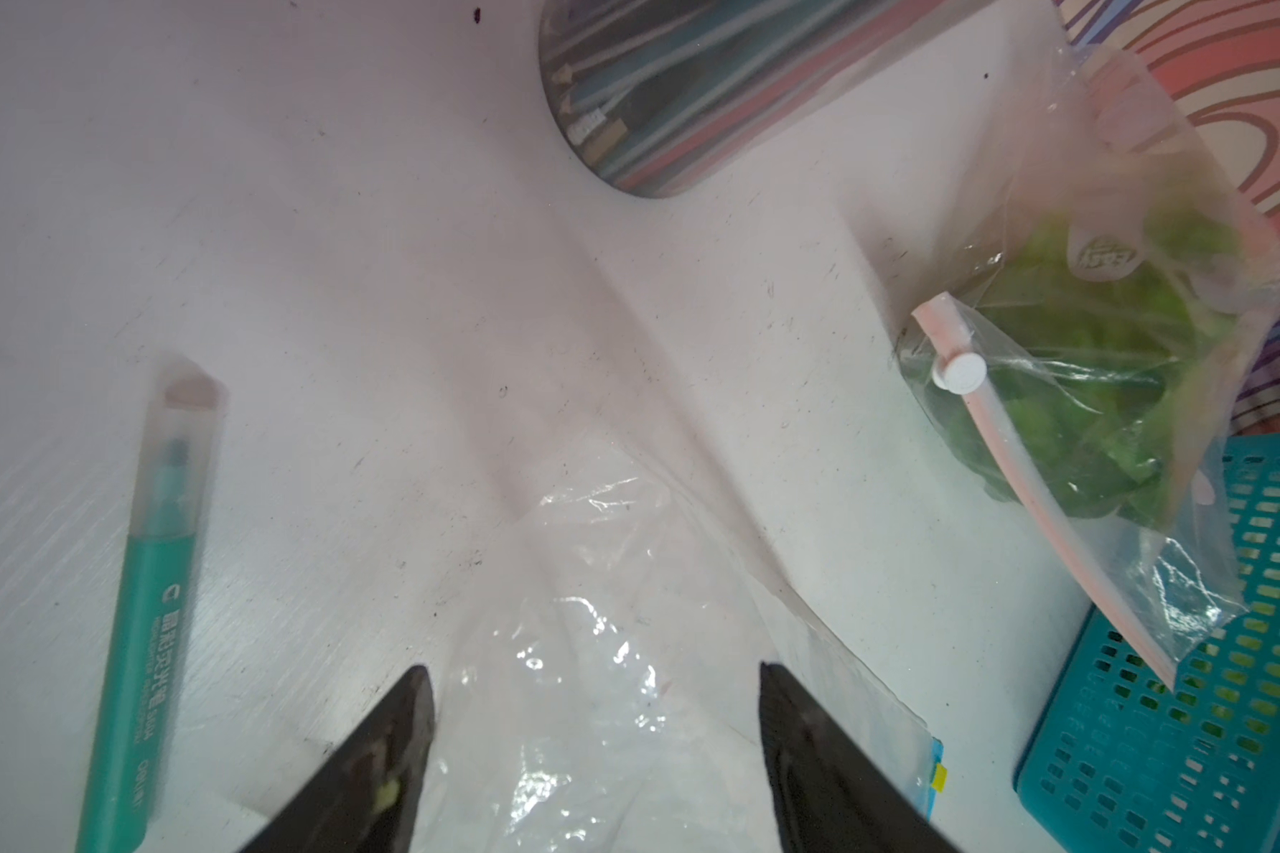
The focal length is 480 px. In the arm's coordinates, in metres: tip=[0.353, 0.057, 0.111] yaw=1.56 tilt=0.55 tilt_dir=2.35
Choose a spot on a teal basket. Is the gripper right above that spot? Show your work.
Teal basket: pixel (1148, 773)
Where the gripper would land: (494, 543)
Error right in the picture ~ 0.367 m
Error up in the picture ~ -0.161 m
Picture right, in the arm's axes = (cos(yaw), sin(yaw)) = (cos(1.56), sin(1.56)) = (0.011, 1.000)
Picture up, in the arm's axes = (-sin(yaw), cos(yaw)) = (-1.000, 0.011)
Move = error right * picture right + error up * picture up = 0.367 * (0.011, 1.000) + (-0.161) * (-1.000, 0.011) = (0.165, 0.365) m
Target = tip + move = (0.353, 0.057) + (0.165, 0.365) = (0.518, 0.422) m
Distance to move = sqrt(0.165**2 + 0.365**2) = 0.401 m
Lined up (within 0.02 m)? 0.401 >= 0.02, so no
